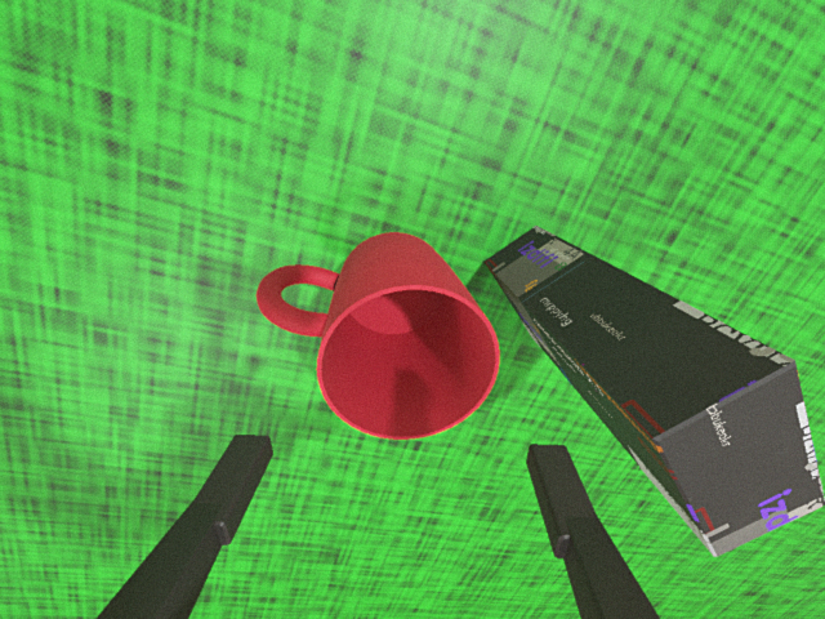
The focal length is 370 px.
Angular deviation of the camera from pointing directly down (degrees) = 26°
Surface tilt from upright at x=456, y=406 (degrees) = 0°
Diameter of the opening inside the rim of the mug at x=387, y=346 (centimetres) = 6.8cm
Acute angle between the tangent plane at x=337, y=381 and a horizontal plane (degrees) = 90°
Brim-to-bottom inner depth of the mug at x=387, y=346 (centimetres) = 8.6cm
